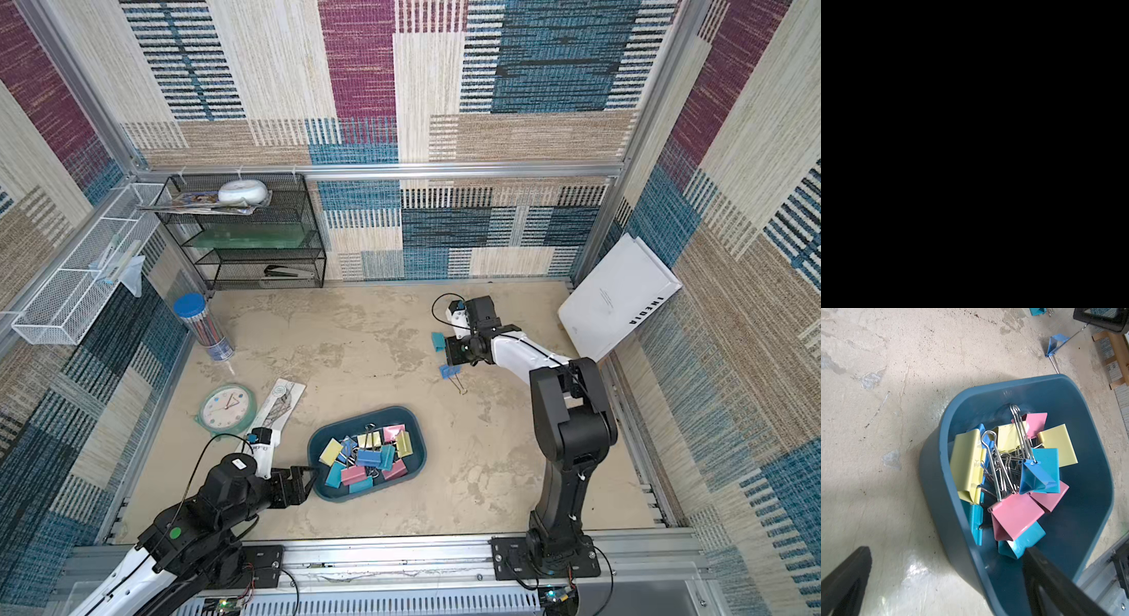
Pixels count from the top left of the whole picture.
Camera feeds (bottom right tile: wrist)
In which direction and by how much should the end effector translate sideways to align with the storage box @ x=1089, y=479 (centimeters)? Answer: Right: 17.5 cm
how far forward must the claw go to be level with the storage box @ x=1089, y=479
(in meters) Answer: 0.121 m
